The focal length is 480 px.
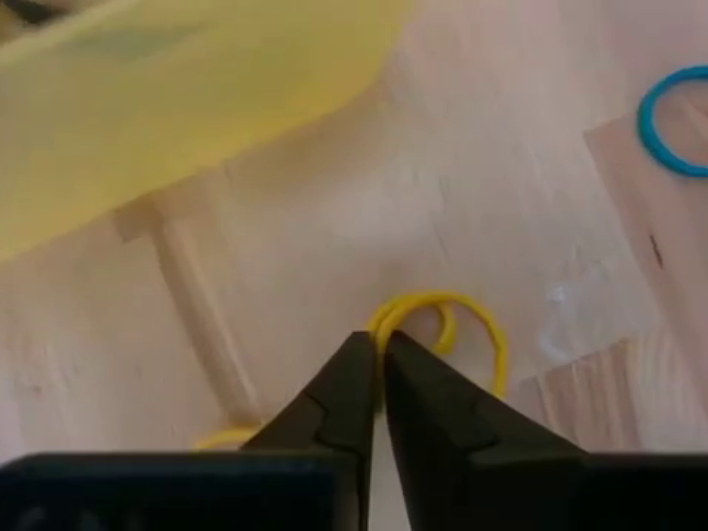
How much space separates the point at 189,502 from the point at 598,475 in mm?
30

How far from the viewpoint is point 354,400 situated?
0.07 metres

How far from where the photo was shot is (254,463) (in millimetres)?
34

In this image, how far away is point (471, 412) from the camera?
6.8cm

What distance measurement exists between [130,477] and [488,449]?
0.137 ft

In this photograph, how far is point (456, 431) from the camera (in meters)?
0.06

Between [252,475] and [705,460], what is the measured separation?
0.03 metres

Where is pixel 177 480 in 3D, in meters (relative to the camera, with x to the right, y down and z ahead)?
(-0.013, 0.016, 0.034)

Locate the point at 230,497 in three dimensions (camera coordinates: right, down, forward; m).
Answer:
(-0.009, 0.017, 0.035)

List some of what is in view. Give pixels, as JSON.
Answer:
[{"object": "small yellow rubber band", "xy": [449, 328]}]

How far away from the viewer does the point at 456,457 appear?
6.0 centimetres

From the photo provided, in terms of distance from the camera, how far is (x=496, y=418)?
67 mm

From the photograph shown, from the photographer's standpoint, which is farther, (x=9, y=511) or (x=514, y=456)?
(x=514, y=456)

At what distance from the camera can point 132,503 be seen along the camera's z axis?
3.5cm

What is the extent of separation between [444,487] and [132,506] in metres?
0.04

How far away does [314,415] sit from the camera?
0.218 ft
